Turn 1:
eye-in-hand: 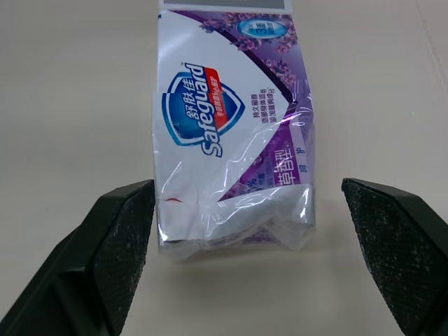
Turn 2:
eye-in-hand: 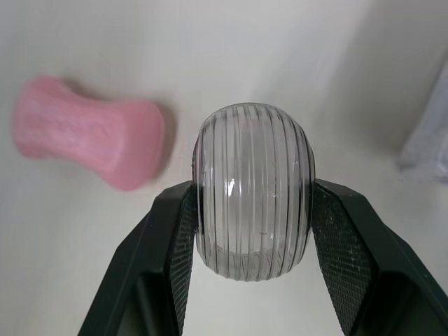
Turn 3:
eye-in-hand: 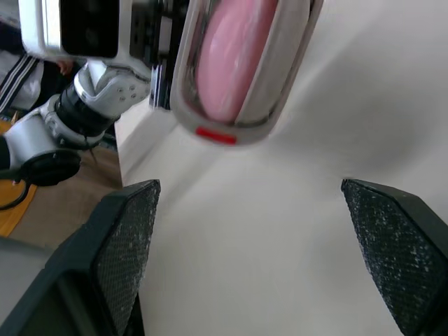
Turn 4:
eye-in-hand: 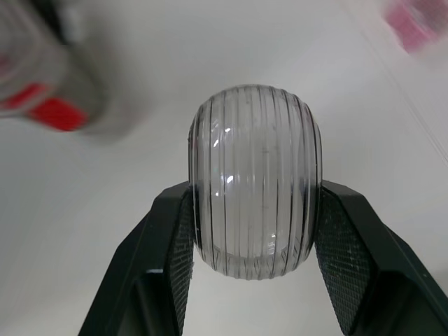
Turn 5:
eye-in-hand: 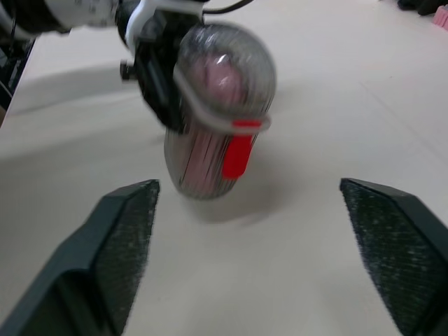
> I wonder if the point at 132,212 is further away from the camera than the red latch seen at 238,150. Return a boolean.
false
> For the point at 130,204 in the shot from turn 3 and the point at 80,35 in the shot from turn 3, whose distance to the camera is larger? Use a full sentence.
Of the point at 130,204 in the shot from turn 3 and the point at 80,35 in the shot from turn 3, the camera is farther from the point at 80,35 in the shot from turn 3.
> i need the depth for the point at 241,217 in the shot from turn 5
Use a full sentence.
The depth of the point at 241,217 in the shot from turn 5 is 20.7 cm.
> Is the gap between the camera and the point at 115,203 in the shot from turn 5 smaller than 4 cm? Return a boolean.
false
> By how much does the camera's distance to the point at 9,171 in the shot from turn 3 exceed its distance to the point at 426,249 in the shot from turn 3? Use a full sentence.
Subtracting the depth of the point at 426,249 in the shot from turn 3 from that of the point at 9,171 in the shot from turn 3 gives 25.6 cm.
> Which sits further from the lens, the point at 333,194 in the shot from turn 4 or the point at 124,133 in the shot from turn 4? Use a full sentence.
For the point at 124,133 in the shot from turn 4 versus the point at 333,194 in the shot from turn 4, the deeper object is the point at 124,133 in the shot from turn 4.
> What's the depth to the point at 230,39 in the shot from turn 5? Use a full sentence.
Measured from the camera, the point at 230,39 in the shot from turn 5 is 16.1 cm away.
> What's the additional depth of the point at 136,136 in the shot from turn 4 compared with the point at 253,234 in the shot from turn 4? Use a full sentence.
Relative to the point at 253,234 in the shot from turn 4, the point at 136,136 in the shot from turn 4 is further back by 10.3 cm.
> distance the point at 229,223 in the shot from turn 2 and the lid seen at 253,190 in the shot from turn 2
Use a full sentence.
The vector from the point at 229,223 in the shot from turn 2 to the lid seen at 253,190 in the shot from turn 2 has a length of 1.3 cm.
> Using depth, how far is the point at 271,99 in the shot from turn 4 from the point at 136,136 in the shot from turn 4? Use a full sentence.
The segment joining the point at 271,99 in the shot from turn 4 and the point at 136,136 in the shot from turn 4 has a length of 12.5 cm.
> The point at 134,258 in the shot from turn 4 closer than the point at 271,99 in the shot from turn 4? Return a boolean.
true
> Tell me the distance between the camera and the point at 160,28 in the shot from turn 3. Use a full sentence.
The distance from the camera to the point at 160,28 in the shot from turn 3 comes out to 16.5 cm.
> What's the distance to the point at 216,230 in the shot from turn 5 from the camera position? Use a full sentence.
The distance from the camera to the point at 216,230 in the shot from turn 5 comes out to 20.1 cm.
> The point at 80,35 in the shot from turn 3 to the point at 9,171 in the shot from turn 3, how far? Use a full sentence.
A string stretched from the point at 80,35 in the shot from turn 3 to the point at 9,171 in the shot from turn 3 would measure 25.6 cm.
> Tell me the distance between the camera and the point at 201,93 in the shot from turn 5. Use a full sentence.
The depth of the point at 201,93 in the shot from turn 5 is 15.2 cm.
